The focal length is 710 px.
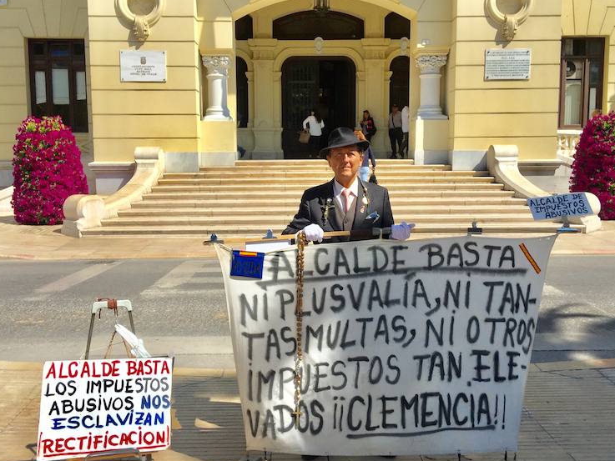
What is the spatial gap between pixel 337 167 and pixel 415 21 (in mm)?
15201

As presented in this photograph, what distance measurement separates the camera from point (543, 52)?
58.6 ft

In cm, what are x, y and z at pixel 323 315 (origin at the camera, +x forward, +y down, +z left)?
(392, 47, -9)

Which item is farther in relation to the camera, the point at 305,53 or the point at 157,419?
the point at 305,53

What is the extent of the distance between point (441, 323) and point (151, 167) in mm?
14276

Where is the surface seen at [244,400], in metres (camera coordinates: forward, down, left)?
(3.98, 0.96, 0.36)

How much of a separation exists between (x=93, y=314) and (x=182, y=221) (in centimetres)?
1124

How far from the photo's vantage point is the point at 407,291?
394 cm

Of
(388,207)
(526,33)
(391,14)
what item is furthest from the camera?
(391,14)

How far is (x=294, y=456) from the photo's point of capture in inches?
168

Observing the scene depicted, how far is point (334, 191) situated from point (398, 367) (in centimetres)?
126

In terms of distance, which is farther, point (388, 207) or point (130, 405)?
point (388, 207)

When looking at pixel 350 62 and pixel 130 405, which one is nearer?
pixel 130 405

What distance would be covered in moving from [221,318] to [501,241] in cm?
440

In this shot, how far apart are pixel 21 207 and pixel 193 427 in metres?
13.2

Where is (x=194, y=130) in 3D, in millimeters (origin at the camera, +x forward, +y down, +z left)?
(17839, -2528, 2865)

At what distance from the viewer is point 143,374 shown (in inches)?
156

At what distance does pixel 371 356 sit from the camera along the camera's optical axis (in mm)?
3927

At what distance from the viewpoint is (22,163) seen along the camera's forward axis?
16020 millimetres

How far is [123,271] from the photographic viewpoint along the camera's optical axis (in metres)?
11.0

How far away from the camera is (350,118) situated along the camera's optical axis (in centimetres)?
2335

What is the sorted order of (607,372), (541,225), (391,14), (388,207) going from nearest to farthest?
(388,207) → (607,372) → (541,225) → (391,14)

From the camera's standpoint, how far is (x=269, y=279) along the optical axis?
12.8 feet
